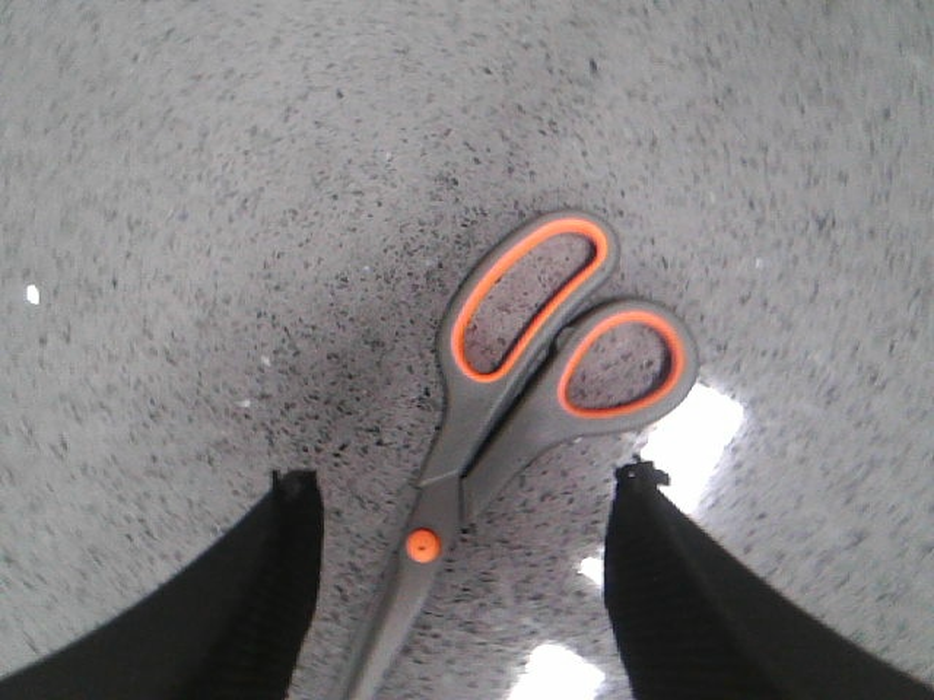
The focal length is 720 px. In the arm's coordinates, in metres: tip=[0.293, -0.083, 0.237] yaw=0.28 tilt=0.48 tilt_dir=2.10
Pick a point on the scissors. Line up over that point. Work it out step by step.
Scissors: pixel (511, 411)
Going straight down, the gripper lands at: (500, 461)
Offset right in the picture ~ 0.002 m
Offset up in the picture ~ 0.016 m
Picture right, in the arm's axes = (cos(yaw), sin(yaw)) = (cos(0.28), sin(0.28)) = (0.961, 0.276)
Picture up, in the arm's axes = (-sin(yaw), cos(yaw)) = (-0.276, 0.961)
Move = offset right * picture right + offset up * picture up = 0.002 * (0.961, 0.276) + 0.016 * (-0.276, 0.961) = (-0.002, 0.016) m
Goal = tip + move = (0.293, -0.083) + (-0.002, 0.016) = (0.291, -0.067) m
Length of the move = sqrt((-0.002)**2 + 0.016**2) = 0.016 m
Lined up before moving (within 0.02 m)? 0.016 < 0.02, so yes
